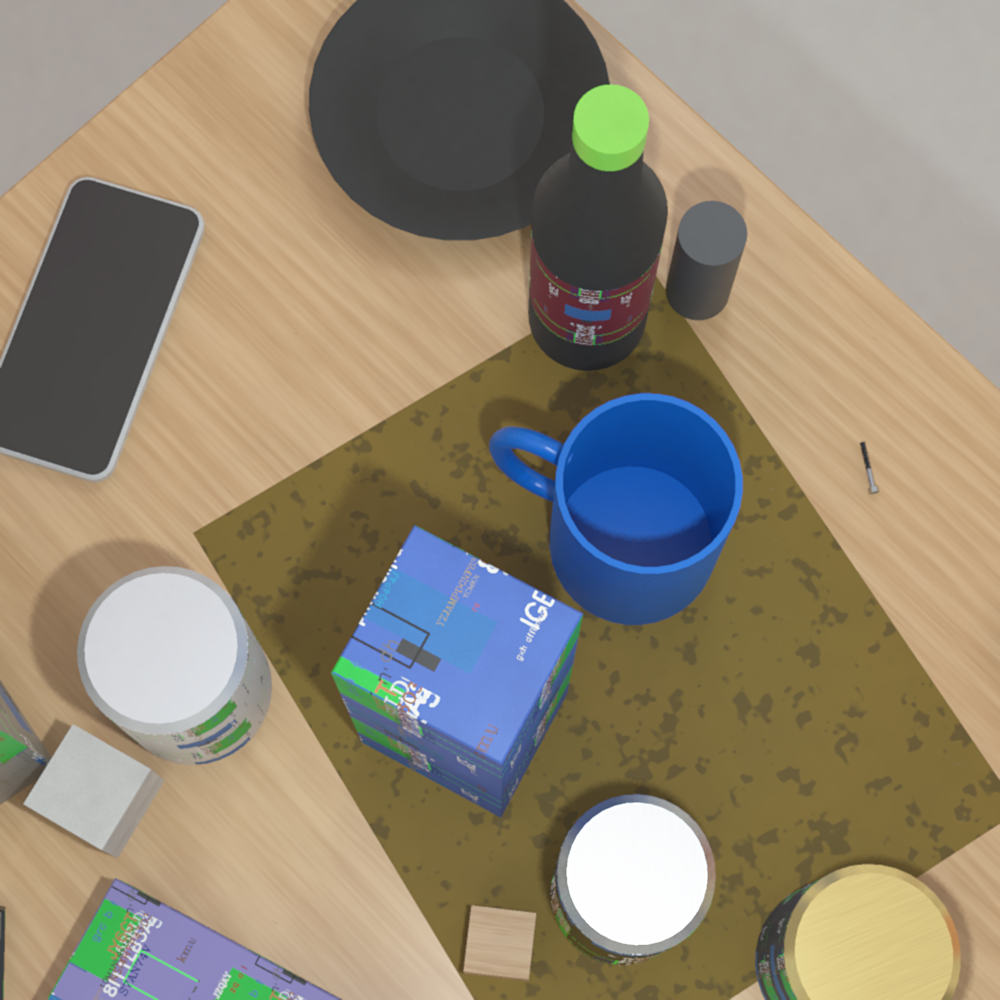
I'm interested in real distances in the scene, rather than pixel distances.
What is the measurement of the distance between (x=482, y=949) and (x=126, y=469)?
296 millimetres

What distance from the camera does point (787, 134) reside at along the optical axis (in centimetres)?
190.2

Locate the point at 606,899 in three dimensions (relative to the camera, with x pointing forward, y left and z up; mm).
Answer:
(867, -44, -165)

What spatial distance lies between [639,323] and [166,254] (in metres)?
0.243

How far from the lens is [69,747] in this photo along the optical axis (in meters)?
0.963

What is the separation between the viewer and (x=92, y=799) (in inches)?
37.66

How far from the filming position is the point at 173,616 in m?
0.909

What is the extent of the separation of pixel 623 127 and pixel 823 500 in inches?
10.75

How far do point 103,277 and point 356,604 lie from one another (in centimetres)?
21.1

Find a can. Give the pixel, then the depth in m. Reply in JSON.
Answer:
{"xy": [632, 879], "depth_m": 0.869}

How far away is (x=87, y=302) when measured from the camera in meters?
1.053

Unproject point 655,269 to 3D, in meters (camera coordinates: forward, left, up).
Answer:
(0.963, -0.071, 0.106)

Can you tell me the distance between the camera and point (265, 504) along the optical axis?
103.5cm

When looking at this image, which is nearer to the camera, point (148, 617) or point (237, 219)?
point (148, 617)

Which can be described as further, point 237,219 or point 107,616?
point 237,219

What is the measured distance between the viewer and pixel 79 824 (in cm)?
95.4

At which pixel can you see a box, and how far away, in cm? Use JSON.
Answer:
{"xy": [458, 670], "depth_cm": 81.7}

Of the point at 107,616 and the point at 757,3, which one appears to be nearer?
the point at 107,616

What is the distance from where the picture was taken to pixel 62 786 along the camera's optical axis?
0.958 meters
